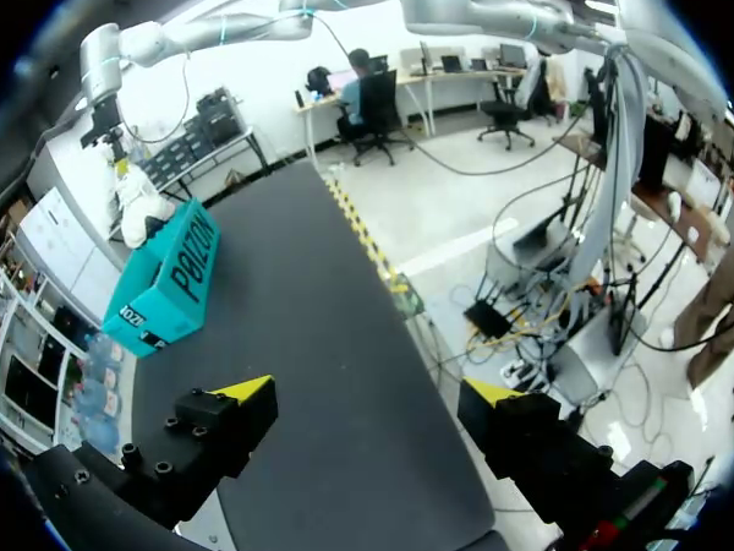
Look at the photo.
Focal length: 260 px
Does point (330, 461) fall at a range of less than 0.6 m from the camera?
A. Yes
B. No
A
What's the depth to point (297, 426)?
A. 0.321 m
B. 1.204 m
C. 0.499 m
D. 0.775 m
A
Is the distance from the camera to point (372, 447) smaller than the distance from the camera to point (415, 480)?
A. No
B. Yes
A
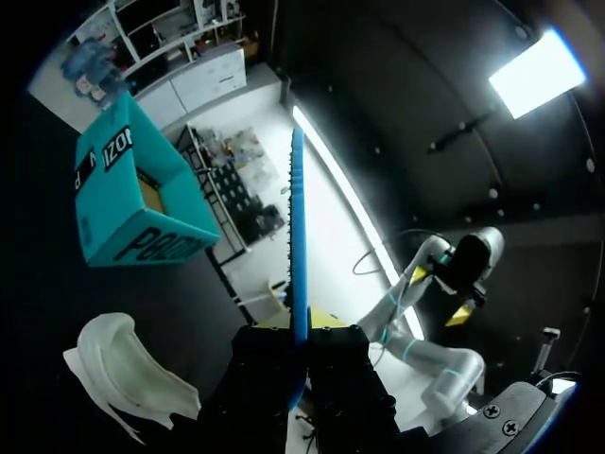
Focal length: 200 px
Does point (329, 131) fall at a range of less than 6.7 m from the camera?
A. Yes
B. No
A
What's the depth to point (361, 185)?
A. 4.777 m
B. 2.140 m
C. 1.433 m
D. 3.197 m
D
